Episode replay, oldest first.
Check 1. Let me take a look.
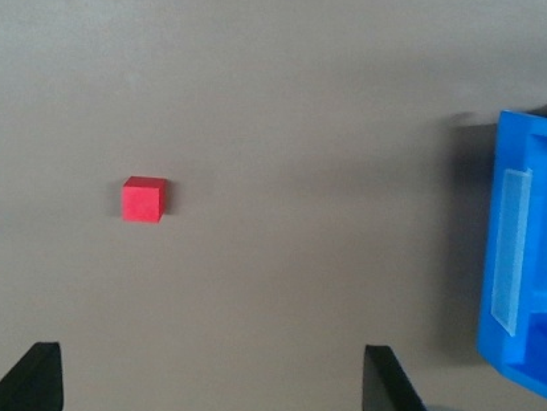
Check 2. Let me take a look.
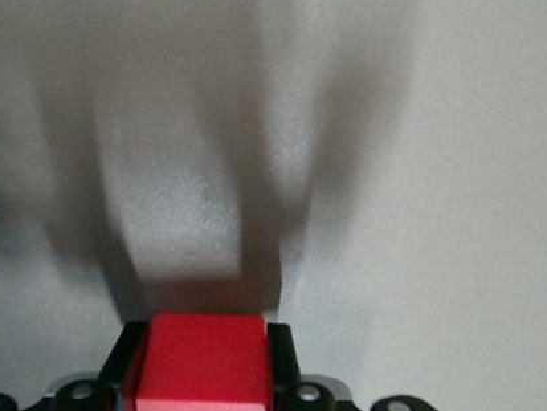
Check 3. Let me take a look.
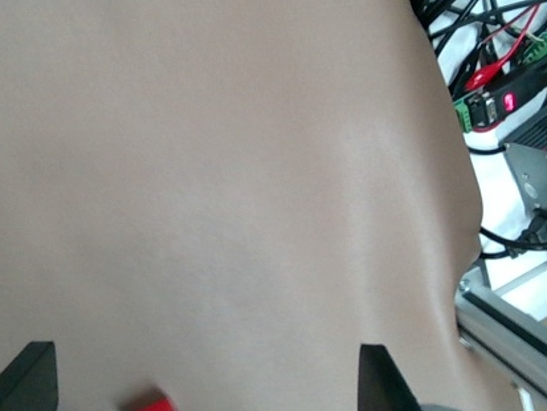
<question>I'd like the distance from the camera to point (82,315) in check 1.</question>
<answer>Depth: 53.2 cm.</answer>
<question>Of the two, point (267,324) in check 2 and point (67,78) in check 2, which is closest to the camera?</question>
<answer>Point (67,78) in check 2 is closer to the camera.</answer>
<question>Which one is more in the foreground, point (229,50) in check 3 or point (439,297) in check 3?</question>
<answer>It's point (229,50) in check 3.</answer>
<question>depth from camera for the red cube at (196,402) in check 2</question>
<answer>12.1 cm, roughly.</answer>
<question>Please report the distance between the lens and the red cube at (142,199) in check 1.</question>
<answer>It's roughly 47.1 cm from the lens.</answer>
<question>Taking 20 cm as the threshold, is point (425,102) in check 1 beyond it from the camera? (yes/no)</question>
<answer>Yes.</answer>
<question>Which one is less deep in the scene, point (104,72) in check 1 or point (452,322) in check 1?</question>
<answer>Point (104,72) in check 1 sits closer.</answer>
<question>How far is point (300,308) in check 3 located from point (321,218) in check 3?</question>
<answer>Around 7.8 cm, point to point.</answer>
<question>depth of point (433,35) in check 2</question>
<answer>Maybe 12.9 cm.</answer>
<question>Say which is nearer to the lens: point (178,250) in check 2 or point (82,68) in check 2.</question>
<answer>Point (82,68) in check 2 is closer to the camera.</answer>
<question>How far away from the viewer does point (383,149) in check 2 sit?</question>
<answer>14.4 cm, roughly.</answer>
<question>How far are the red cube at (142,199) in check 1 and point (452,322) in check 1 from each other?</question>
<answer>Somewhere around 33.6 cm.</answer>
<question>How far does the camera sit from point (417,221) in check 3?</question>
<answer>It's about 41.6 cm away.</answer>
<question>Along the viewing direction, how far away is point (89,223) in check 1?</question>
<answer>It's 49.8 cm away.</answer>
